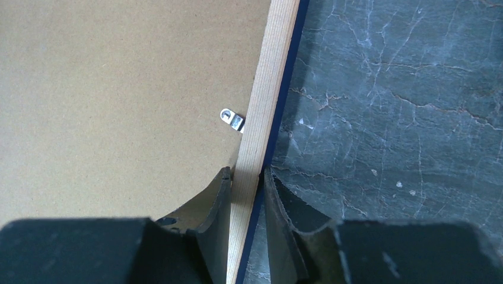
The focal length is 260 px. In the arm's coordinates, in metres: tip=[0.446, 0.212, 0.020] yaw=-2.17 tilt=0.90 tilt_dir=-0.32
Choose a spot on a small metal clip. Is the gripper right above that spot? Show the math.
Small metal clip: at (231, 118)
Spot straight below the gripper: (251, 170)
Error right in the image ≈ -0.010 m
Error up in the image ≈ 0.032 m
Image right, in the arm's axes = (cos(yaw), sin(yaw)) = (cos(-2.17), sin(-2.17)) = (-0.564, -0.826)
Image up, in the arm's axes = (-sin(yaw), cos(yaw)) = (0.826, -0.564)
Move = error right × image right + error up × image up = -0.010 × (-0.564, -0.826) + 0.032 × (0.826, -0.564) = (0.032, -0.010) m
Target = tip + move = (0.446, 0.212) + (0.032, -0.010) = (0.478, 0.202) m
Length of the move = √(0.032² + (-0.010)²) = 0.034 m
Lined up (within 0.02 m)? 0.034 ≥ 0.02, so no
